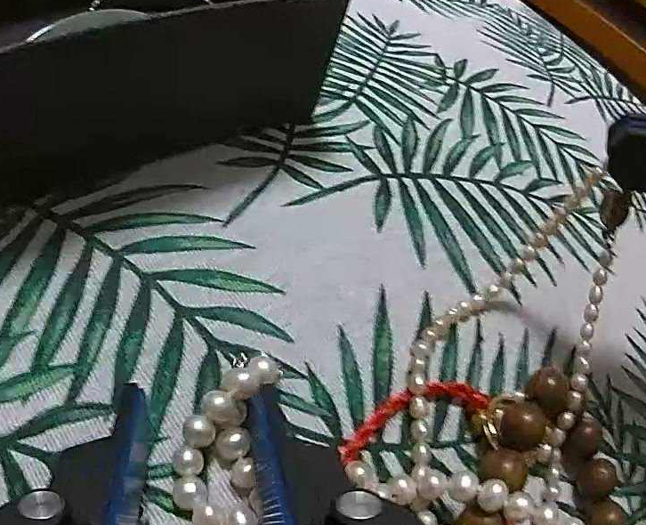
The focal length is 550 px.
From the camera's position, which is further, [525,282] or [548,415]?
[525,282]

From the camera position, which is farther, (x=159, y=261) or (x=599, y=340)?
(x=599, y=340)

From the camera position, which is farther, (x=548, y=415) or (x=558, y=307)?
(x=558, y=307)

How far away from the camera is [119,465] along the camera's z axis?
0.084 metres

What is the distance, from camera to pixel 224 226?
0.166 meters

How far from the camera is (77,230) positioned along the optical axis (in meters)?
0.149

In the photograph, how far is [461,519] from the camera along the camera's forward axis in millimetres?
123

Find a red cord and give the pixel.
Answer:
(379, 420)

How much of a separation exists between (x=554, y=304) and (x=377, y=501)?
0.442ft

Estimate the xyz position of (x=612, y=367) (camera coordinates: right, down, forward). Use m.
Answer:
(0.110, 0.037, 0.181)

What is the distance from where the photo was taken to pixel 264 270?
160 mm

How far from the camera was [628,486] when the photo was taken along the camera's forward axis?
0.503 feet

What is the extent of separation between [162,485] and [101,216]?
0.083 m

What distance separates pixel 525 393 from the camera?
15.3cm

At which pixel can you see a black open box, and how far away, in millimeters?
(149, 124), 157 millimeters

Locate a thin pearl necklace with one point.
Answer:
(496,293)

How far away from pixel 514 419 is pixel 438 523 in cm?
3.3

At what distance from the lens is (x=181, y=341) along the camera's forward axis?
0.456ft

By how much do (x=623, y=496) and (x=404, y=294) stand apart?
0.104 metres

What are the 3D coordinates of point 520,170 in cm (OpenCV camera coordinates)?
(9.0, -4.0, 23.3)
